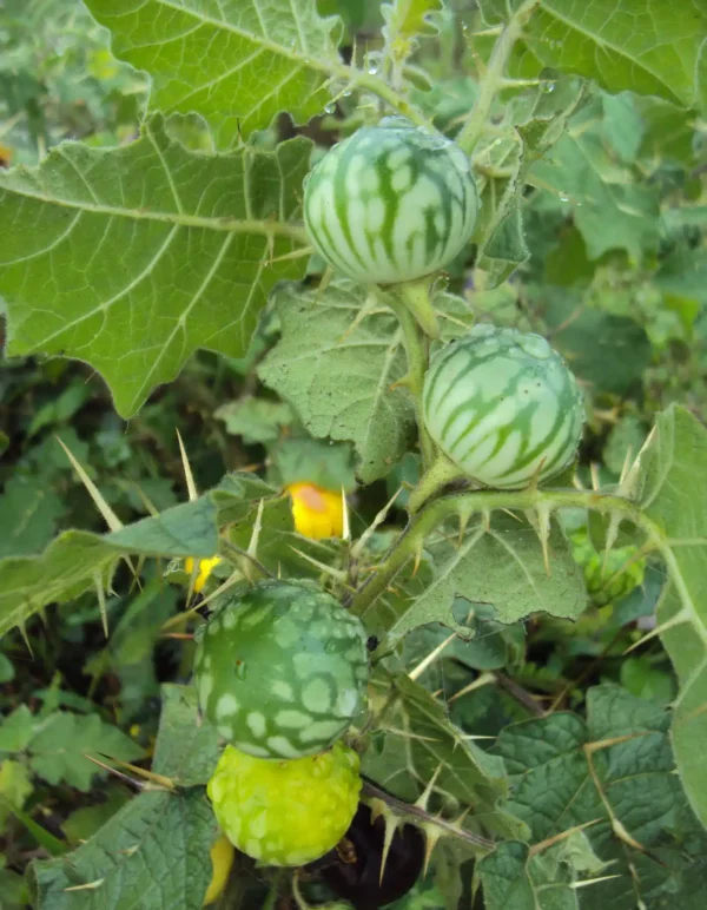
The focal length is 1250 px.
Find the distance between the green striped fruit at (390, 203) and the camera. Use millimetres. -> 187
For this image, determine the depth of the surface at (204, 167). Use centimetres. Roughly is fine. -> 23
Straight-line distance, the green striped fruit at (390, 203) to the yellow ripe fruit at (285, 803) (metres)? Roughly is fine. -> 0.10
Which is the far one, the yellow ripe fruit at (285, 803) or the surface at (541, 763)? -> surface at (541, 763)
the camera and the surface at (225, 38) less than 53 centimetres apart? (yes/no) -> yes
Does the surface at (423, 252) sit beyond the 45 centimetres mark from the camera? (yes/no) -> no
